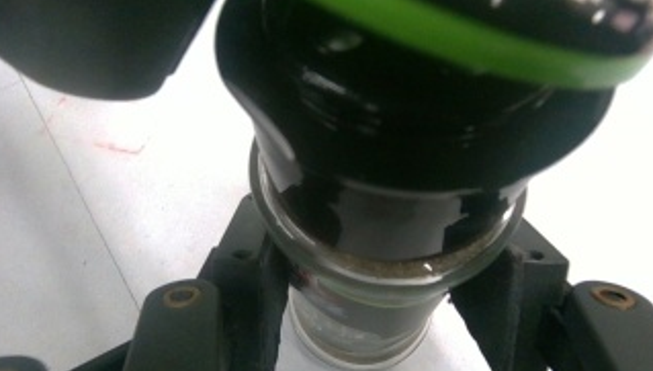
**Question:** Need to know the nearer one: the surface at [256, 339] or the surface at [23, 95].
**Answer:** The surface at [256, 339].

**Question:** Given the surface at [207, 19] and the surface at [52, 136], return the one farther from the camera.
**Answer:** The surface at [207, 19].

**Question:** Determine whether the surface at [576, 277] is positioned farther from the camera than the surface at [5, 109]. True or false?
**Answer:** False.

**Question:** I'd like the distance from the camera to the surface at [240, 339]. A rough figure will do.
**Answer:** About 7 cm.

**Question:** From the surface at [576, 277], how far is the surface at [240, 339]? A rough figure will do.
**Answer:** About 11 cm.

